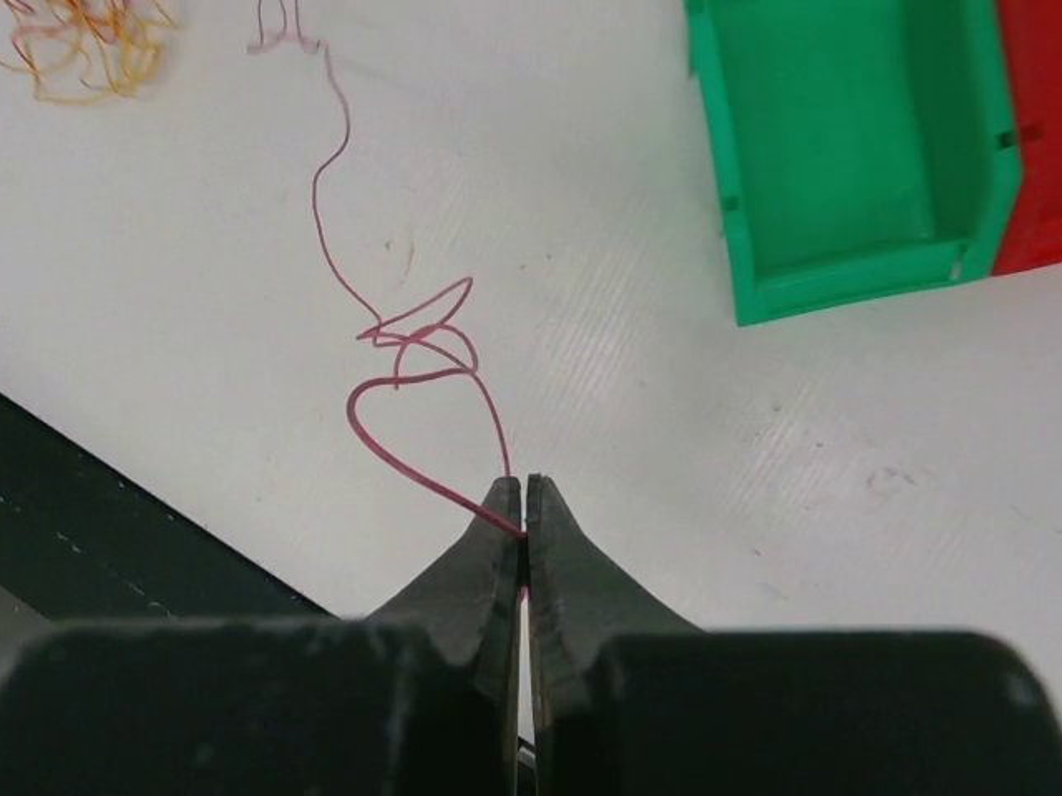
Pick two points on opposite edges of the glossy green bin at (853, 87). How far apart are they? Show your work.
Real size ≈ 12.1 cm
Opposite edges: (716, 162), (1011, 109)
Size in the image = √((1011 - 716)² + (162 - 109)²) = 300 px
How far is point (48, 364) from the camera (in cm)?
50.9
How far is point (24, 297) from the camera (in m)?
0.508
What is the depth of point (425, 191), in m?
0.436
